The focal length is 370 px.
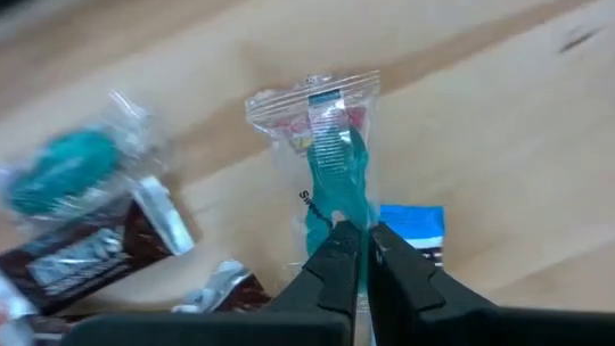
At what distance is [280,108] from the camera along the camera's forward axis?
0.15 m

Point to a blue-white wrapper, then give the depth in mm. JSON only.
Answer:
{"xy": [416, 228], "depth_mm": 140}

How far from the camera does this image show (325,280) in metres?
0.07

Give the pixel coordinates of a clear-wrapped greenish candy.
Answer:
(331, 167)

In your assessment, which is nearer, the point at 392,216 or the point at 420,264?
the point at 420,264

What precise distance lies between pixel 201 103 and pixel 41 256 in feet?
0.27

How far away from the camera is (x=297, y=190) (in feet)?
0.49

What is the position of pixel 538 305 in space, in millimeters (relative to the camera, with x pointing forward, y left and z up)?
(141, -92, -53)

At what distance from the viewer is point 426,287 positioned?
6.6 cm

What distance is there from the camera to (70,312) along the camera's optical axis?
0.500 feet

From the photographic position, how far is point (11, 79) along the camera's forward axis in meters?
0.16

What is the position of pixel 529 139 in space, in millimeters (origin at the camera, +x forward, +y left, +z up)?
(141, -88, 13)

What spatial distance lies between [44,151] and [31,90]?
34 mm

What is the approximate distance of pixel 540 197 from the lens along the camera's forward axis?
0.461 feet

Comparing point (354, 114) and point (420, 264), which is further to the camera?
point (354, 114)

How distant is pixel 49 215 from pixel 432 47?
6.46 inches

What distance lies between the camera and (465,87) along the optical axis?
0.14 meters

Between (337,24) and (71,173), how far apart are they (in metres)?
0.12

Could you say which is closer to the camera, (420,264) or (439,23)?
(420,264)
